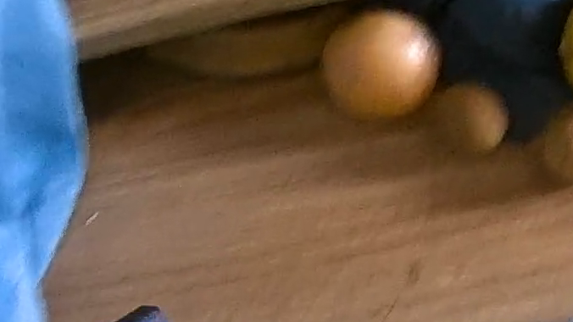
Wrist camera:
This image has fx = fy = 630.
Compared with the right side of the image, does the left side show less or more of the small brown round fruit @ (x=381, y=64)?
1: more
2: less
2

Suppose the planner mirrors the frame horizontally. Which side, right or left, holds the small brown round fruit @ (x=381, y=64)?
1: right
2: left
2

